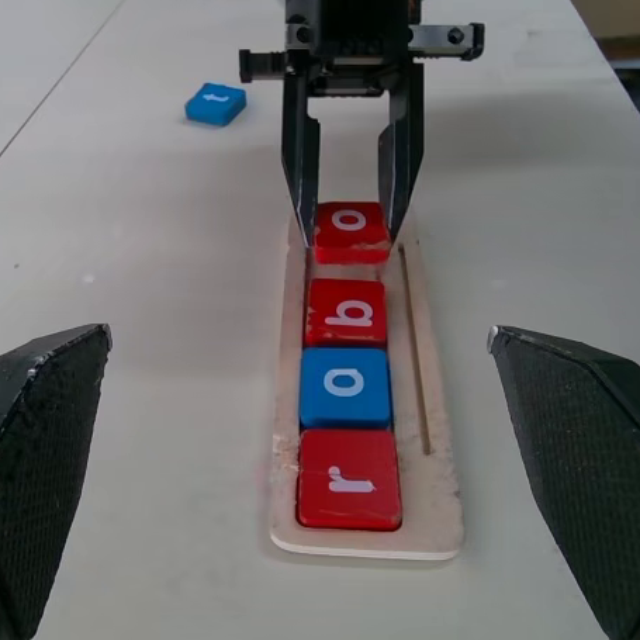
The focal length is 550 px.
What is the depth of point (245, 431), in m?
0.198
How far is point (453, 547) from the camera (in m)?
0.162
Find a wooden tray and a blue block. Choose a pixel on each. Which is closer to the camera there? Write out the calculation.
Wooden tray: at (429, 386), depth ~ 20.0 cm
Blue block: at (214, 104), depth ~ 34.5 cm
Compare the depths: 20.0 < 34.5
Answer: wooden tray
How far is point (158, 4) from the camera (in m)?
0.499
